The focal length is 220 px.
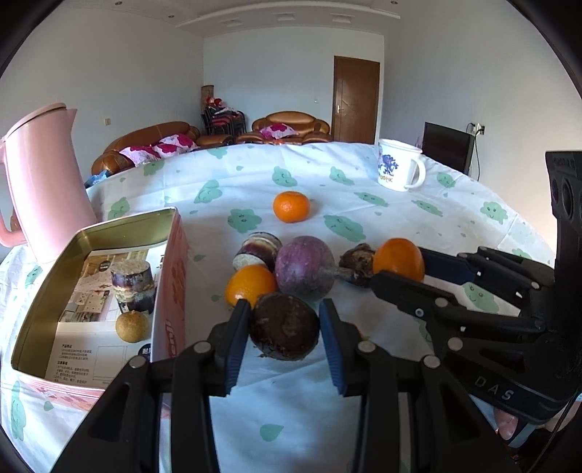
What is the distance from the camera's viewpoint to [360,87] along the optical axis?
10.521ft

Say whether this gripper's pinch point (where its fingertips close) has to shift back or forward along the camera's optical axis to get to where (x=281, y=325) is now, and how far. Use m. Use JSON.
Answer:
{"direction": "back", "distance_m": 0.026}

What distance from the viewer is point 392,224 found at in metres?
0.287

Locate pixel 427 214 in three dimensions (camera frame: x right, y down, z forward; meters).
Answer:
(0.247, -0.060, 0.325)

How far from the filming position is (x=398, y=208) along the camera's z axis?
1.091 feet

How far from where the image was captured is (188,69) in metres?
2.852

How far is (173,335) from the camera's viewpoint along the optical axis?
12.3cm

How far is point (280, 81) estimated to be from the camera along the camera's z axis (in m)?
3.327

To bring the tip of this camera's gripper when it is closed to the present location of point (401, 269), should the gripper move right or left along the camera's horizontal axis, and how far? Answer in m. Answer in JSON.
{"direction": "right", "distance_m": 0.070}

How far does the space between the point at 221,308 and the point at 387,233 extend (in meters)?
0.220

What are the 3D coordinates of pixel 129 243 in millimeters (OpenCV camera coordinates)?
(-191, -7, 226)

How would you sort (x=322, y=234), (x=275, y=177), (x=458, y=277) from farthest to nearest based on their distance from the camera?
(x=275, y=177)
(x=322, y=234)
(x=458, y=277)

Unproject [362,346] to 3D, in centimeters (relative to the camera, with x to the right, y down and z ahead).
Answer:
(3.0, 3.8, 7.7)

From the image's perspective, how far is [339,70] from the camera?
3.070 m

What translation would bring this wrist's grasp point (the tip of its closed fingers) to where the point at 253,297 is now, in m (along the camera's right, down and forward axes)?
(-0.021, -0.001, 0.020)

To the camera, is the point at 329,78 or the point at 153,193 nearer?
the point at 153,193

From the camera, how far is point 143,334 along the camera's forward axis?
13.3 cm

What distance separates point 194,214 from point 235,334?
0.857ft

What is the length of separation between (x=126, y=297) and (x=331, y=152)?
18.39 inches

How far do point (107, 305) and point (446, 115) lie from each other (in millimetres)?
2746

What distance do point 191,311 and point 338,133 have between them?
14.617 ft

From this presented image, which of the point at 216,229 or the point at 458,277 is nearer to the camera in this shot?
the point at 458,277

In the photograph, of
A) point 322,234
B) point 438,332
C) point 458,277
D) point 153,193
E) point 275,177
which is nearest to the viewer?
point 438,332

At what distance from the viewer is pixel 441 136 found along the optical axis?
4.352 feet

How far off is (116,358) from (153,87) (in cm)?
378.0

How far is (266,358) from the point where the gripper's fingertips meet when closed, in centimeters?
4.2

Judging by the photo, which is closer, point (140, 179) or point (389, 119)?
point (140, 179)
